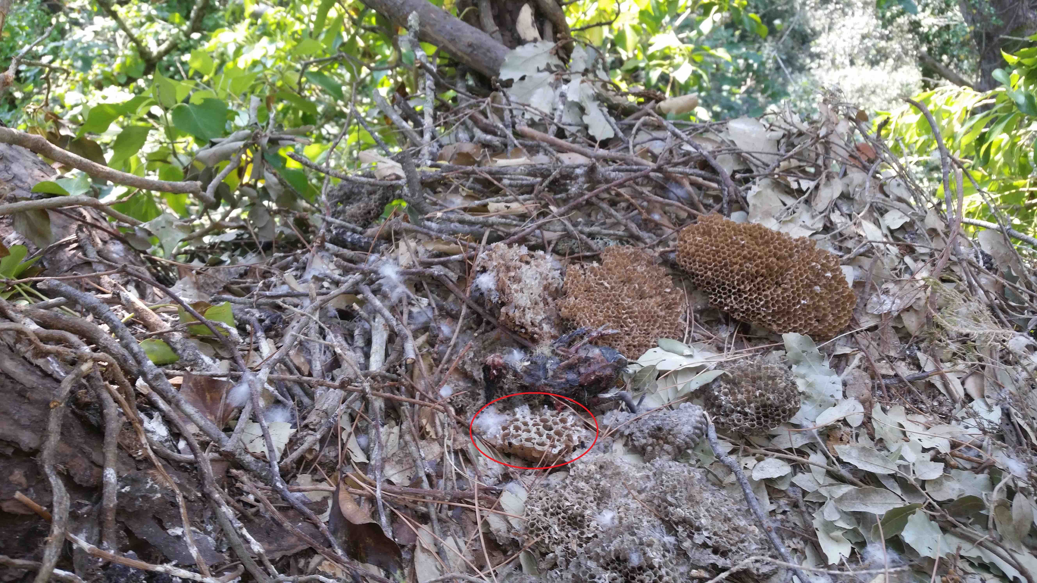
(1) Can you tell me which is farther away, the dry plant stem located at (153, 372) or the dead bird chick?
Solution: The dead bird chick.
(2) What's your best estimate of how long the honeycomb comb fragment located at (766, 277) is (mm)?
Solution: About 123 mm.
(3) If you measured from the camera, would the dry leaf located at (362, 531) or the honeycomb comb fragment located at (766, 277) be closer?
Solution: The dry leaf.
